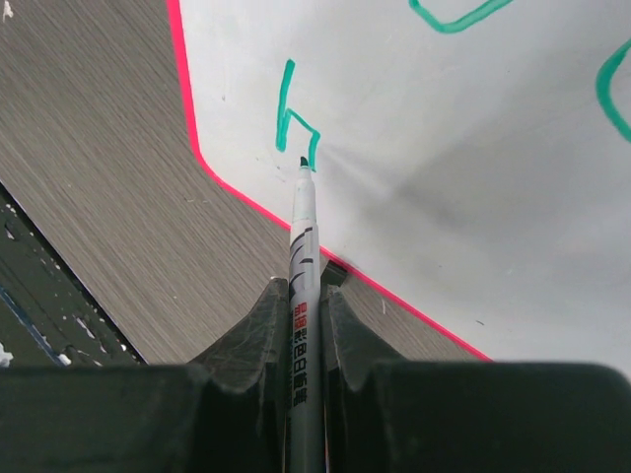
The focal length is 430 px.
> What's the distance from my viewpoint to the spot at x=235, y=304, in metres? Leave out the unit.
0.303
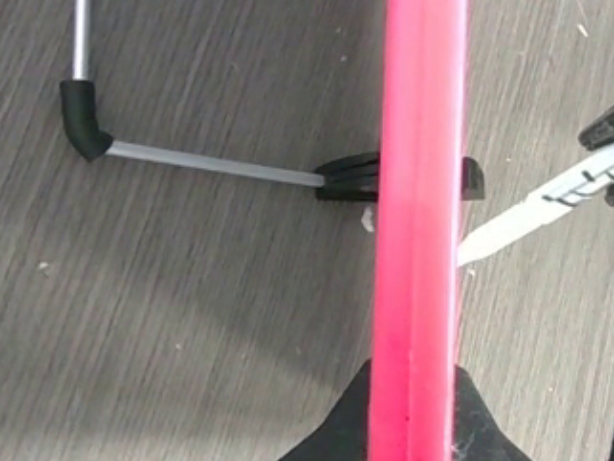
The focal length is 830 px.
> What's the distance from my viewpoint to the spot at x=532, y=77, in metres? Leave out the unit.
0.414
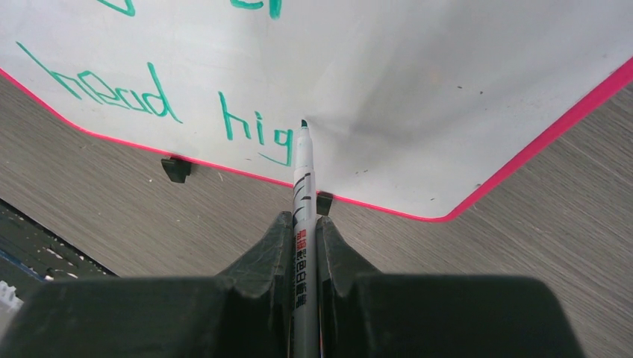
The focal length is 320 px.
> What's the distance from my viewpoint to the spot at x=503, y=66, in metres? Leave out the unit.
0.116
